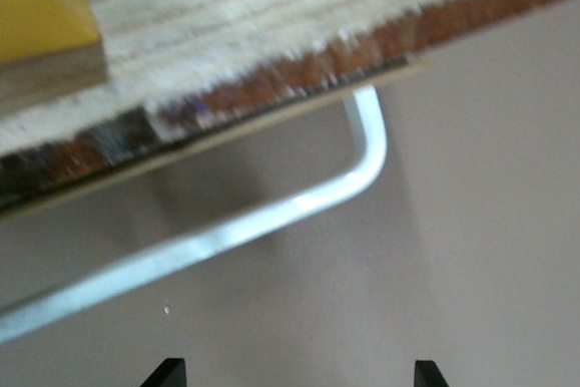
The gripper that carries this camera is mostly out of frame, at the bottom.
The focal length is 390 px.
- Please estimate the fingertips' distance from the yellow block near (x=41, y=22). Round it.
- approx 17 centimetres
